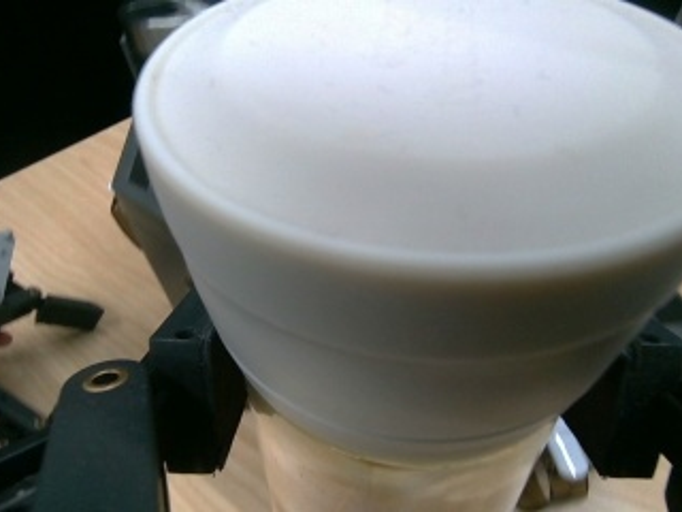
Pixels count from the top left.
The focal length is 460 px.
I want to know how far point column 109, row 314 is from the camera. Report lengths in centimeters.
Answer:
approximately 34.1 centimeters
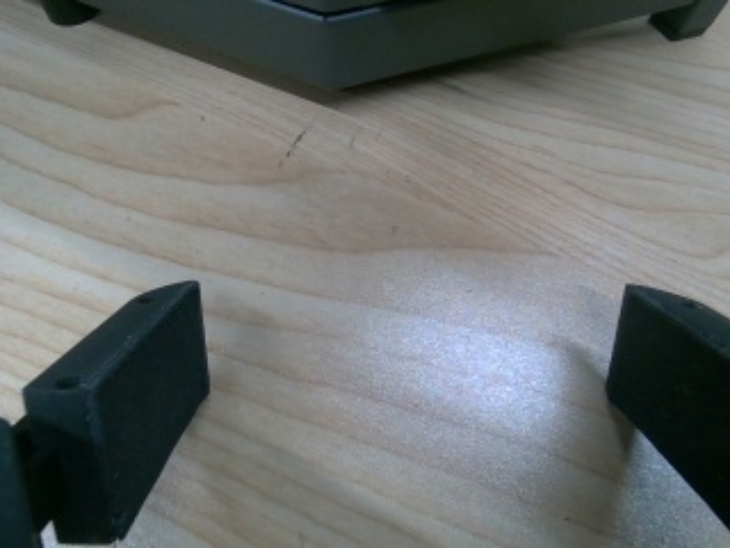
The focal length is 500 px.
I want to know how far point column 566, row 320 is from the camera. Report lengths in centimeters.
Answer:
approximately 13.2 centimeters
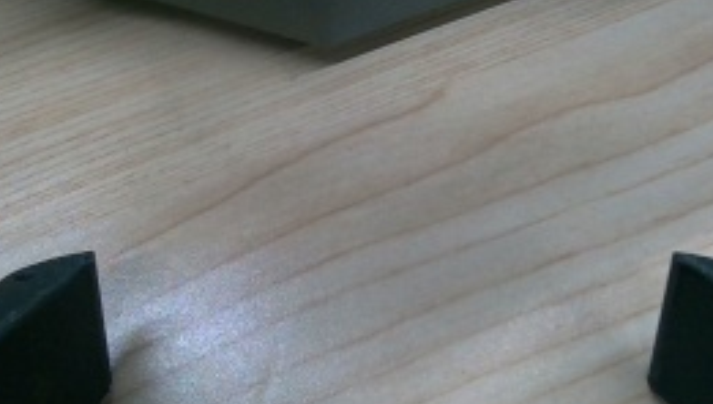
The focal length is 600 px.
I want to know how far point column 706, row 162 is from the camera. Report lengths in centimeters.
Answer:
approximately 13.0 centimeters
